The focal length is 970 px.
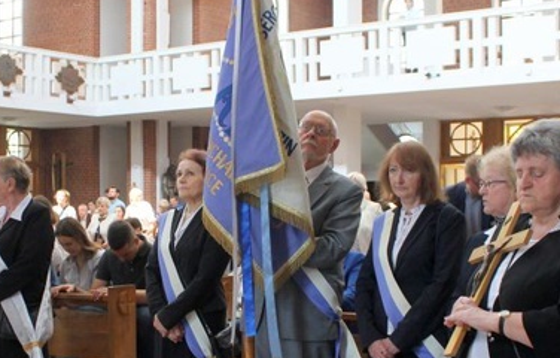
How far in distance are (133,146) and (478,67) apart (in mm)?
7934

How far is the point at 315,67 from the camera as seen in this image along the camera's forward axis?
16.7 m

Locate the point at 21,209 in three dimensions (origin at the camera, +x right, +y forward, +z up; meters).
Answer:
(-1.44, 5.35, -0.17)

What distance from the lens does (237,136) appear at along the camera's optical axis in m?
4.26

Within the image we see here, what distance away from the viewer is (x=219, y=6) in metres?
21.9

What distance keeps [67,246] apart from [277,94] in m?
3.14

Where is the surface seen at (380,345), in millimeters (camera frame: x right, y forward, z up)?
(413, 3966, -682)

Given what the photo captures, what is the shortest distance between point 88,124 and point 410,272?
57.1 ft

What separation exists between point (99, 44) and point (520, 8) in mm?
9667

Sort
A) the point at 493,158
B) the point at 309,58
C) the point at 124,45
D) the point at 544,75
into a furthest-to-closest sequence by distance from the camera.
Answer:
the point at 124,45
the point at 309,58
the point at 544,75
the point at 493,158

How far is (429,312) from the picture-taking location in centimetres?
389

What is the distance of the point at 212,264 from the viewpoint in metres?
4.52

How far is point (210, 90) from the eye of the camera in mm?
17699

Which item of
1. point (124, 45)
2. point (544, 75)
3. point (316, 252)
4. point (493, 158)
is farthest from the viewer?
point (124, 45)

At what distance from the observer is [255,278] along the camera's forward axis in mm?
4261

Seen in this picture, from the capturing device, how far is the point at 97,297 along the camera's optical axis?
235 inches

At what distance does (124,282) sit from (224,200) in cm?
255

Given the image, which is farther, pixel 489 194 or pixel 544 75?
pixel 544 75

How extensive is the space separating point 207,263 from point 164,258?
274 millimetres

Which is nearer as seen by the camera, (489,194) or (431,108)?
(489,194)

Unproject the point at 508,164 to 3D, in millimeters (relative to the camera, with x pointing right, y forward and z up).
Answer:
(834, 3591, 50)

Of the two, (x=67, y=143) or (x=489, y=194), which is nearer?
(x=489, y=194)

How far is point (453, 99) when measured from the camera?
1651 centimetres
